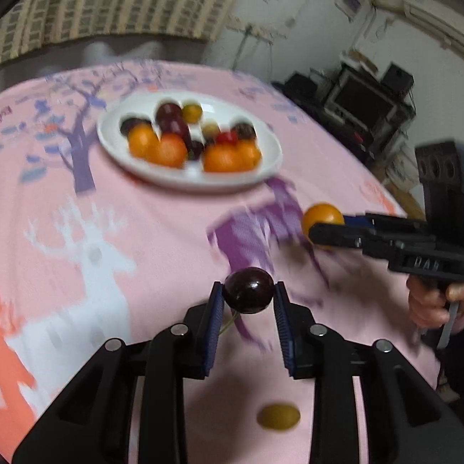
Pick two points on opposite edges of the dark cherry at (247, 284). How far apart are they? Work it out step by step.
Real span ~ 2.6 cm
Endpoints: (244, 268), (253, 313)
Span in the image = sqrt((253 - 244)**2 + (313 - 268)**2) = 46 px
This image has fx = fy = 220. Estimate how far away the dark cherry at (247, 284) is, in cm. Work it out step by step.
Depth = focal length * real span / span in the image = 220 * 2.6 / 46 = 12.4 cm
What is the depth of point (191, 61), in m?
0.842
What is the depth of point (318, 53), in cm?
108.6
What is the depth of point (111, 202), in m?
0.180
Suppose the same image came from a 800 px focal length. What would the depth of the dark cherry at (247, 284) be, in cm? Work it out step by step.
Depth = focal length * real span / span in the image = 800 * 2.6 / 46 = 45.2 cm
